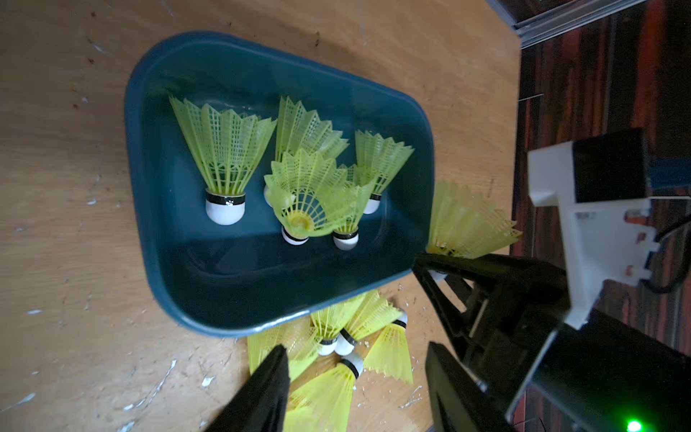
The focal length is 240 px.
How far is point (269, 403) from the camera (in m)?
0.069
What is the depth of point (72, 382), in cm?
15.1
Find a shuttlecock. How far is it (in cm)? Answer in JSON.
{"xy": [226, 138], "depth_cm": 15.1}
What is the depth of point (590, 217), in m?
0.119
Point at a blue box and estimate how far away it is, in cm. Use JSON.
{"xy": [231, 281], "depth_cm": 20.1}
